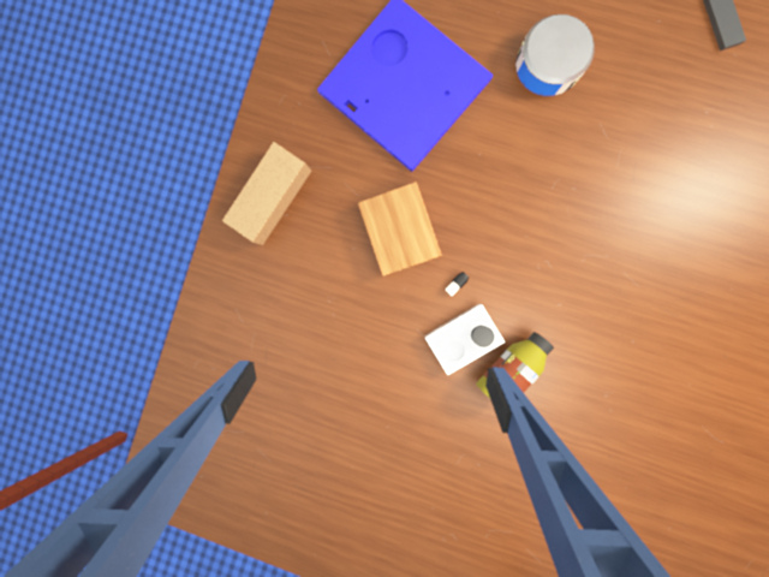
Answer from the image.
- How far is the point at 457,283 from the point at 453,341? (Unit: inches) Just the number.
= 3.1
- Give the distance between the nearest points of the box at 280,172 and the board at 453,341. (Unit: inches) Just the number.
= 10.0
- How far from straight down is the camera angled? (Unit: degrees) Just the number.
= 3
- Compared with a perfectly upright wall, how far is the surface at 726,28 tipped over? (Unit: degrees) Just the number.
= 89
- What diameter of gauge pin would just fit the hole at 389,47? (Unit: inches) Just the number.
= 1.9
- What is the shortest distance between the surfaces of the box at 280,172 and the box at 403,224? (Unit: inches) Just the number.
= 3.3
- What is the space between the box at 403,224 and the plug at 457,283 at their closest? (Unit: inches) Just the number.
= 1.3
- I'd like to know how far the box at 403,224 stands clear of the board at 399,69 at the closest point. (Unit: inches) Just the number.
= 0.8
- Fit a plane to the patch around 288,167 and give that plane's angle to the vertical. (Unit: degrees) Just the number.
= 90
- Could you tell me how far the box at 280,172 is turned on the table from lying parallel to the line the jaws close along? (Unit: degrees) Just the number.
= 57
